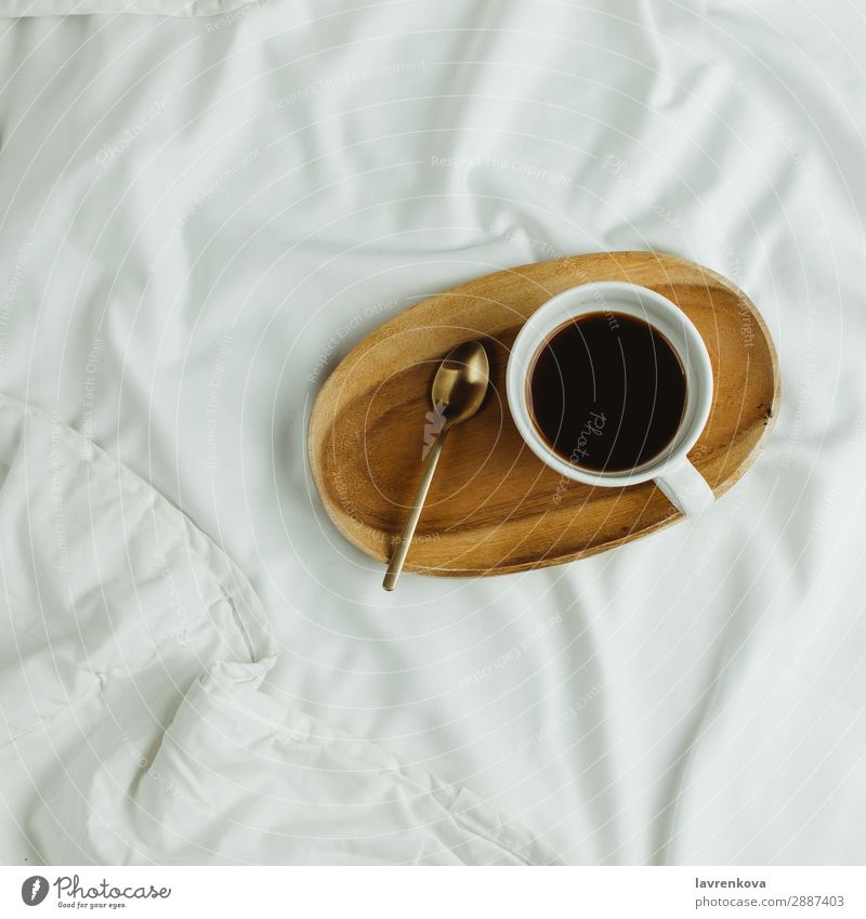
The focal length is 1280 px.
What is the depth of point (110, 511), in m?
0.668
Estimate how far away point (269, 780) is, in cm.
65.6
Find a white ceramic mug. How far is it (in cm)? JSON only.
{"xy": [691, 362], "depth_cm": 60.7}
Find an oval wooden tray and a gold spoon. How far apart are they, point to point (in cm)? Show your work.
Oval wooden tray: at (490, 450), depth ≈ 64.0 cm
Gold spoon: at (449, 410), depth ≈ 63.5 cm
Offset in the image plane ≈ 2.9 cm
Depth offset = 64.0 - 63.5 = 0.5 cm
Straight-line distance = √(offset in the image plane² + depth offset²) = √(2.9² + 0.5²) = 2.9 cm
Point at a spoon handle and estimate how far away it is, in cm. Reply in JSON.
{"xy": [414, 514], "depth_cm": 62.9}
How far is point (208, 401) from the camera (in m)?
0.679
